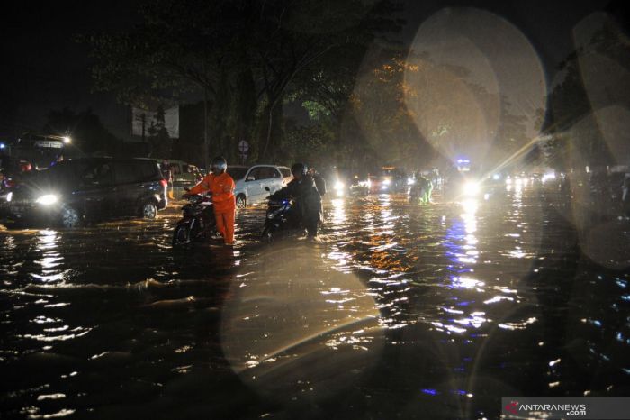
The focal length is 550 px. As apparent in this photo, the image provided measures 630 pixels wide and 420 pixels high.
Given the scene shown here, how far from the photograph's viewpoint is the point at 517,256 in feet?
30.7

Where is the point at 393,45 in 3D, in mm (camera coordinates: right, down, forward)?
(5168, -10780, 35969)

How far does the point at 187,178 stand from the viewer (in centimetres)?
2833

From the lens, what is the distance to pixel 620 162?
38.0 metres

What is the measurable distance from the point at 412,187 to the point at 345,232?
538 inches

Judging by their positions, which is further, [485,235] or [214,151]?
[214,151]

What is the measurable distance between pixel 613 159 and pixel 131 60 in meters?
32.8

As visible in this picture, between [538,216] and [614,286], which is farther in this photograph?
[538,216]

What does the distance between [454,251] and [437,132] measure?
145ft

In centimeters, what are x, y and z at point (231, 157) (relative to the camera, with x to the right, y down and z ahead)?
(-427, -270, 2812)

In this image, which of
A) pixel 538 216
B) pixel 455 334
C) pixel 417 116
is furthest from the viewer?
pixel 417 116

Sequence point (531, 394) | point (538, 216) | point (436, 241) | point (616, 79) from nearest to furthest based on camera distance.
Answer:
point (531, 394)
point (436, 241)
point (538, 216)
point (616, 79)

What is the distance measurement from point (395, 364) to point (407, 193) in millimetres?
36704

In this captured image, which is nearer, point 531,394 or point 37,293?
point 531,394

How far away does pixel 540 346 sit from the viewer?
4.47m

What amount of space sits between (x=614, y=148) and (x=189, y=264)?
34.9m

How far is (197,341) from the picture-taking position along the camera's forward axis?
15.1 ft

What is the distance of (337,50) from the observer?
29.0 m

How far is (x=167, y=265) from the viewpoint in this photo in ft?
27.8

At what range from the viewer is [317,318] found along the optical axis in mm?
5324

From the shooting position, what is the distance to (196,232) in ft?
35.3

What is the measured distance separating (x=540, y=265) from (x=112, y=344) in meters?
6.48

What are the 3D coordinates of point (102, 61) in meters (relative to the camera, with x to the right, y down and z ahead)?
(-10.67, -7.42, 27.47)
